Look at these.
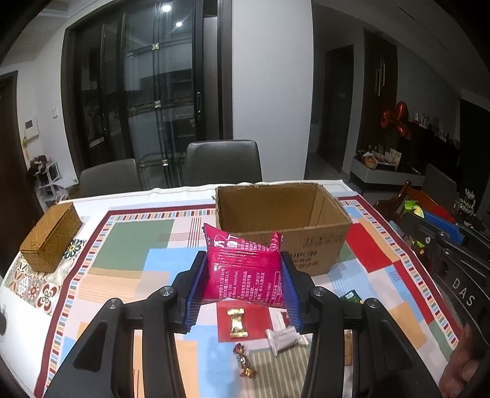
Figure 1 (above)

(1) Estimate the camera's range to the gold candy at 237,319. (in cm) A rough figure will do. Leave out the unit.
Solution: 29
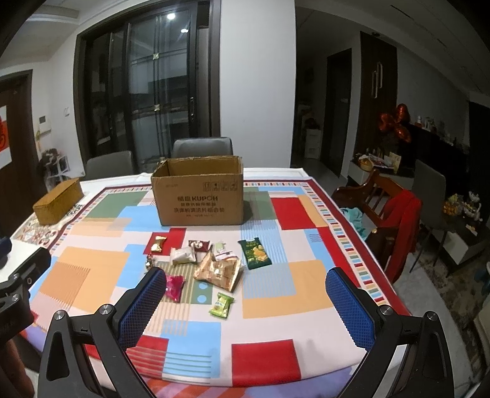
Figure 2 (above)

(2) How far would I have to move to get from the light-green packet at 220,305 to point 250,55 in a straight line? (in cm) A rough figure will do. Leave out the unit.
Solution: 159
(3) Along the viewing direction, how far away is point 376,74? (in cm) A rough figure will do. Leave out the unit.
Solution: 168
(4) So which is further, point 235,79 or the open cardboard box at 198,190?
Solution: point 235,79
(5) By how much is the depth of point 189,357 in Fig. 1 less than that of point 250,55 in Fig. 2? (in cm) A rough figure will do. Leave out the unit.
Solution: 97
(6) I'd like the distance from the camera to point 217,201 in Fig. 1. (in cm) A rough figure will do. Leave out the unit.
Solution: 34
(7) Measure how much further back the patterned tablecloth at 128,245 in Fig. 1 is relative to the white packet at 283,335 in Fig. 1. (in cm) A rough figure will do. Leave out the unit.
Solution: 20
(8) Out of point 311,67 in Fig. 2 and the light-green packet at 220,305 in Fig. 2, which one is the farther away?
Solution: point 311,67 in Fig. 2
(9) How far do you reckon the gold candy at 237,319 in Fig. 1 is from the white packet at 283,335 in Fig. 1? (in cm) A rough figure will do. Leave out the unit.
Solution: 9
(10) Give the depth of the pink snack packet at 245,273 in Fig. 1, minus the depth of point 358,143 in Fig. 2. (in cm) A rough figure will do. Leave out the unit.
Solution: -213
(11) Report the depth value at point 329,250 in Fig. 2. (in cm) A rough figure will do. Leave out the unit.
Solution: 43
